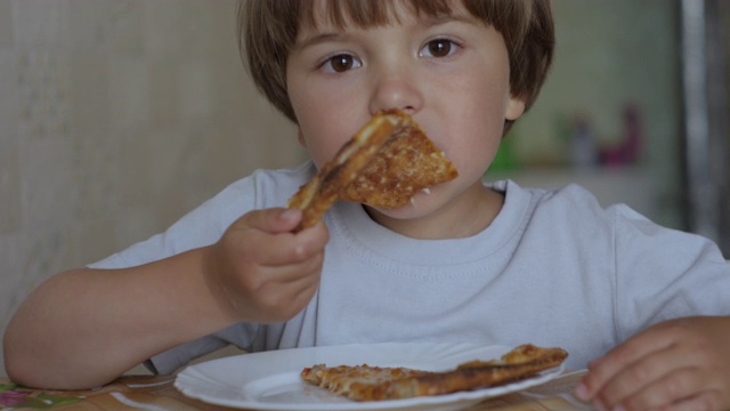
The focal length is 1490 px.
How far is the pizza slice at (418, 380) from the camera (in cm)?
58.0
